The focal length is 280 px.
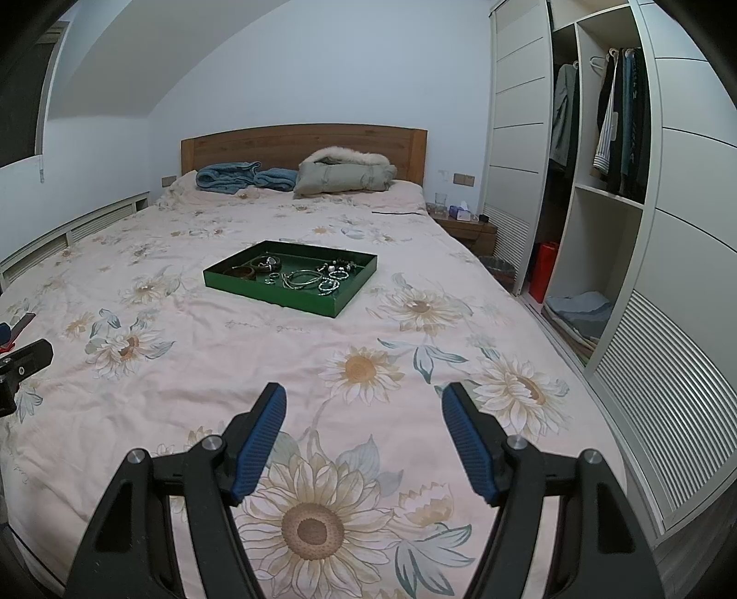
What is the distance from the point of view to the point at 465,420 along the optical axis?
0.286 ft

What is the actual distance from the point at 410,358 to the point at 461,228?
5.039ft

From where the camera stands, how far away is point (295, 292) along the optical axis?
0.45m

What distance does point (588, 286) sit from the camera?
1.23 metres

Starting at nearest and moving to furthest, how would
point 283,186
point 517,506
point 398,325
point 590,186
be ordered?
point 517,506
point 398,325
point 590,186
point 283,186

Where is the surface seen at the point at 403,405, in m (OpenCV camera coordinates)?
(0.041, 0.102, 0.289)

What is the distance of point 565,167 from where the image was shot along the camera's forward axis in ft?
3.41

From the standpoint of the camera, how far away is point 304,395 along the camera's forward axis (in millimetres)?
298

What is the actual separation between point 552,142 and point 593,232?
0.52 meters

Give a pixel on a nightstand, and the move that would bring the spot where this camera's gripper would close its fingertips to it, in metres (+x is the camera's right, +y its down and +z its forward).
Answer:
[465,226], offset (0.638, -0.567, 1.531)

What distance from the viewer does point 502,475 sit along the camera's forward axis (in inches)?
2.44

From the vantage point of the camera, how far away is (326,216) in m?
1.09

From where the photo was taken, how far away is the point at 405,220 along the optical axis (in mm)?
1130

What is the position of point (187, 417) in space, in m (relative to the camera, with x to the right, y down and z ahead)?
(-0.194, 0.117, 0.249)

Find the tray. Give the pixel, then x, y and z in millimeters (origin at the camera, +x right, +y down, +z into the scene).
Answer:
[277, 290], at (-147, -32, 457)

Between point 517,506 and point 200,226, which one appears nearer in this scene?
point 517,506

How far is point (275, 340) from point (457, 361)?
24.8 centimetres

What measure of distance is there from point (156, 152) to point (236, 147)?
0.84m

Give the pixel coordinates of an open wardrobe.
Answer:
(594, 184)

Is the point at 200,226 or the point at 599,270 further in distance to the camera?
the point at 599,270
